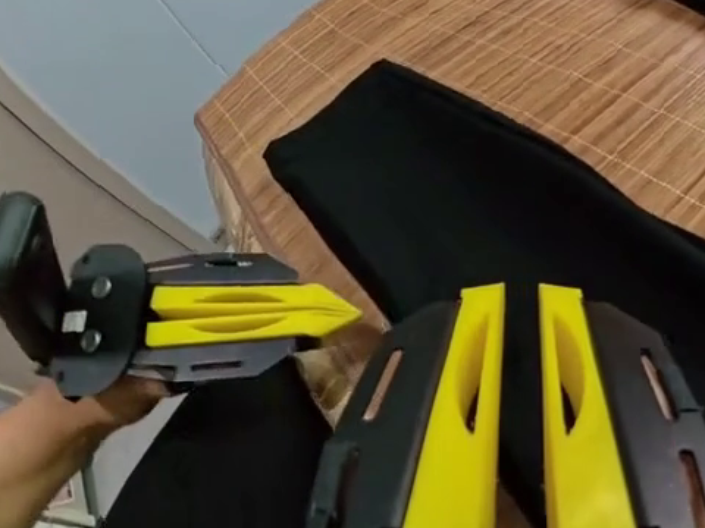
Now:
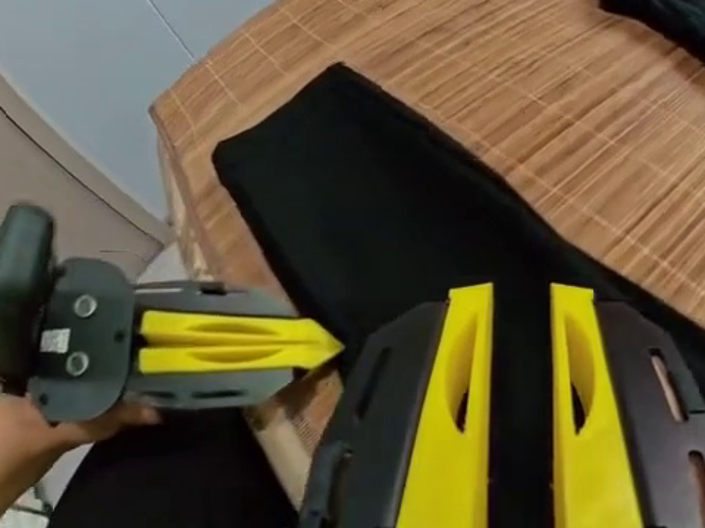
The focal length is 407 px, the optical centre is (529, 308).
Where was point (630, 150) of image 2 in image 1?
[680, 117]
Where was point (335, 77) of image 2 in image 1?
[380, 73]
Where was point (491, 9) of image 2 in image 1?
[525, 0]
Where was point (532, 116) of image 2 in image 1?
[581, 93]
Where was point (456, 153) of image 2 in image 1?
[513, 129]
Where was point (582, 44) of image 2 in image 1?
[619, 25]
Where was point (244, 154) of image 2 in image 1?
[296, 151]
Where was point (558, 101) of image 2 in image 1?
[603, 78]
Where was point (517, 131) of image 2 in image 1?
[567, 107]
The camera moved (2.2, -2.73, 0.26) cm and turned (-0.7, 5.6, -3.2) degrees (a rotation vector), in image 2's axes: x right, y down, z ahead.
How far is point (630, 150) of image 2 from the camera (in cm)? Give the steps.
In image 1: (680, 117)
Lens distortion: too large to triangulate
Depth: about 31.1 cm
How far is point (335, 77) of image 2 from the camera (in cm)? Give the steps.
In image 1: (380, 73)
Lens distortion: too large to triangulate
Depth: about 36.5 cm
